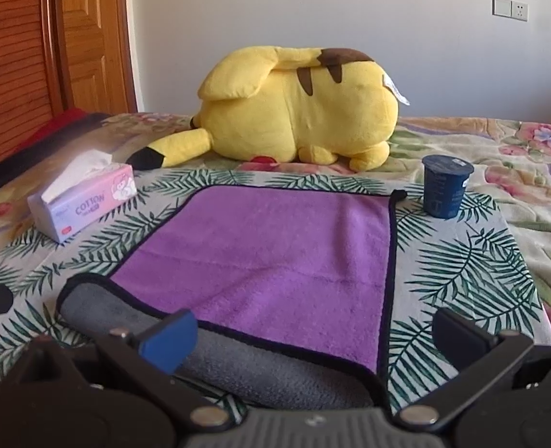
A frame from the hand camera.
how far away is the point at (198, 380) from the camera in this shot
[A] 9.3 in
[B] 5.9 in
[A] 9.3 in
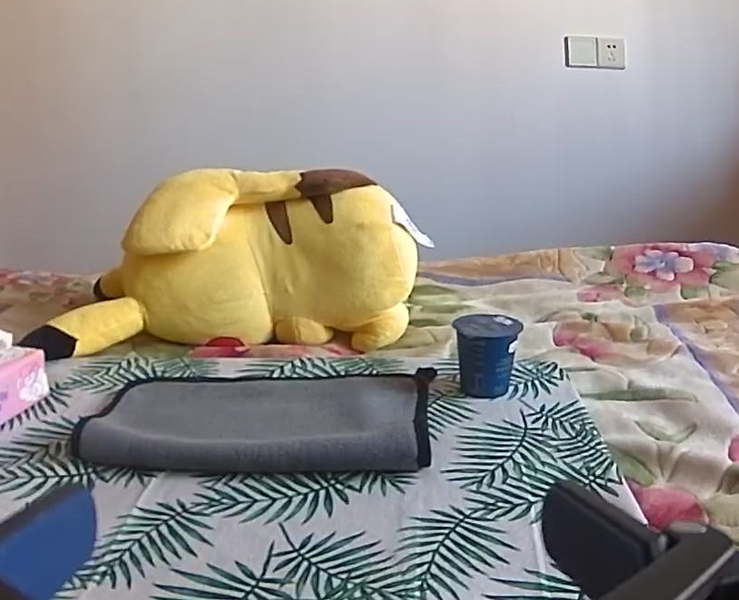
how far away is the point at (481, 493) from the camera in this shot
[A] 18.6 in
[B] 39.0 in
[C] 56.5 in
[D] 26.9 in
[A] 18.6 in
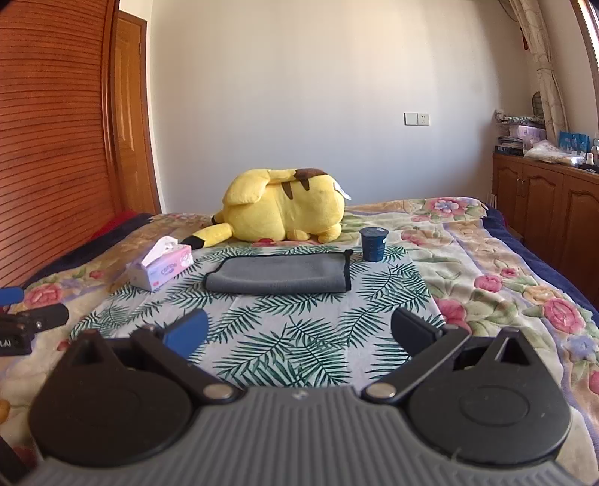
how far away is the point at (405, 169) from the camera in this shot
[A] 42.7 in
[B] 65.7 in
[B] 65.7 in
